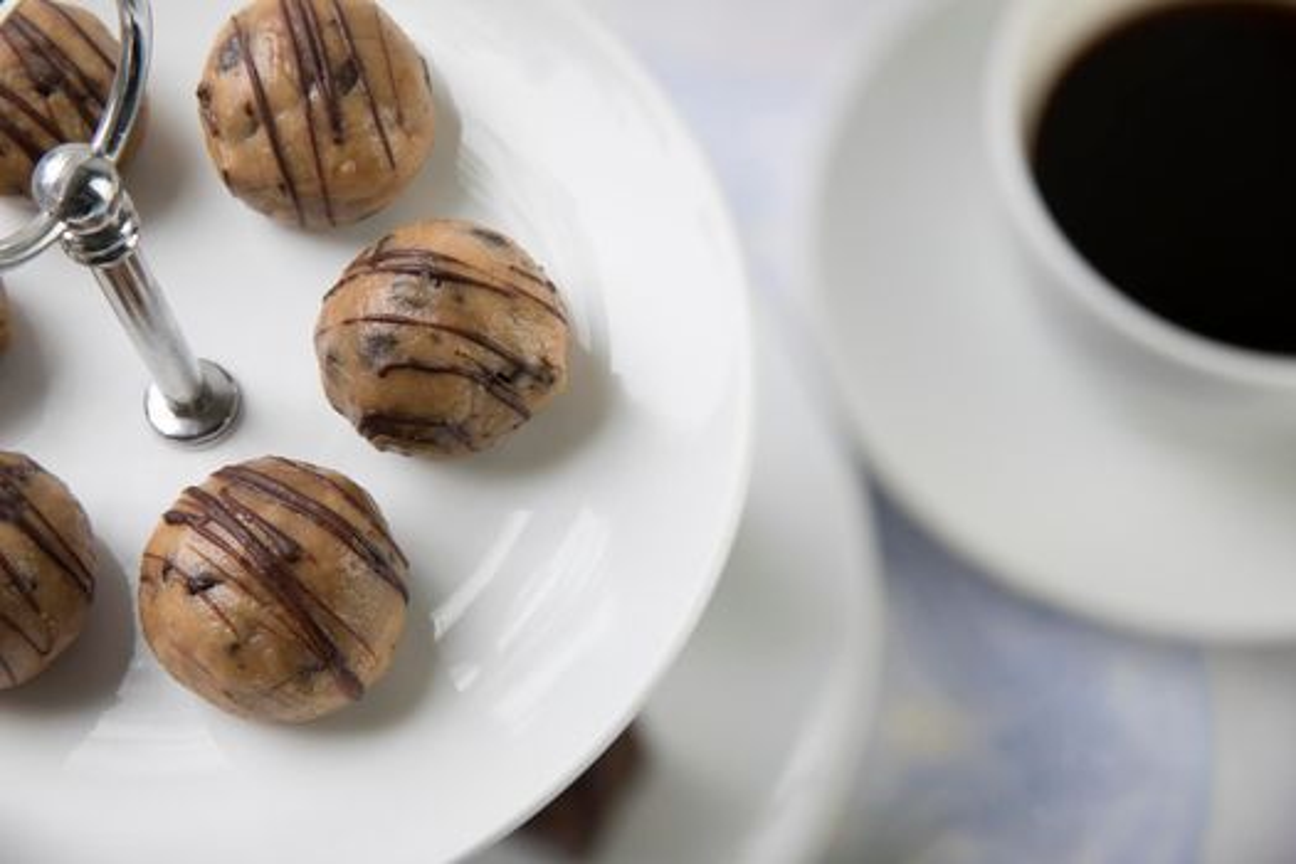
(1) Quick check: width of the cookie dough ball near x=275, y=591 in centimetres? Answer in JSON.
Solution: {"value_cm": 3.7}
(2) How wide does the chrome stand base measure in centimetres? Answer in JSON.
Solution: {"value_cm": 1.4}
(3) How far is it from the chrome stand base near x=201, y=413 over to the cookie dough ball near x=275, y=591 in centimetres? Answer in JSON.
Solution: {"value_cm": 3.2}
